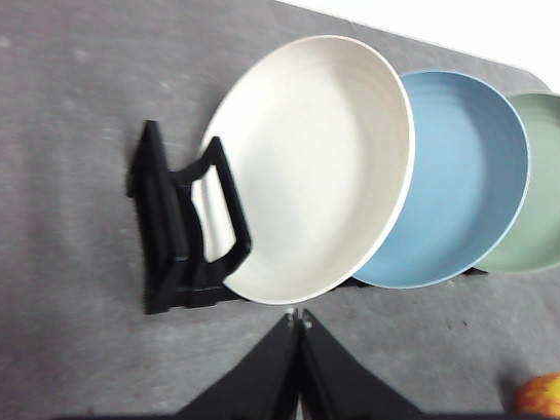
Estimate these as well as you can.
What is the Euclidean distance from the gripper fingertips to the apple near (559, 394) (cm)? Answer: 38.6 cm
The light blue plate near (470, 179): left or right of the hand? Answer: right
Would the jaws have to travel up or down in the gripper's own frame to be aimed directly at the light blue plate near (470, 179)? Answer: down
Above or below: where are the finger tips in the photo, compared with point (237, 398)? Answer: above
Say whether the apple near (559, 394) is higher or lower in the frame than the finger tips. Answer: lower
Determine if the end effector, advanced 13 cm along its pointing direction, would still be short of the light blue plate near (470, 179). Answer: yes
